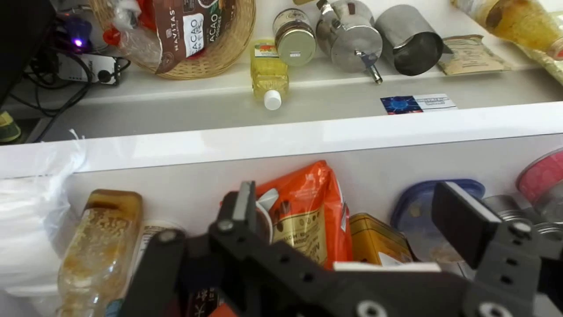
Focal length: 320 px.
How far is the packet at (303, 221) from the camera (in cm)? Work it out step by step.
True size ~ 5.3 cm
Endpoints: (274, 232), (343, 207)
Apparent size = sqrt((343 - 274)**2 + (232 - 207)**2) = 73 px
Depth = focal length * true size / apparent size = 320 * 5.3 / 73 = 23.2 cm
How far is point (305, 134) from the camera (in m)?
0.269
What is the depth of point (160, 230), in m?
0.293
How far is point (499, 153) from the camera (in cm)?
27.3
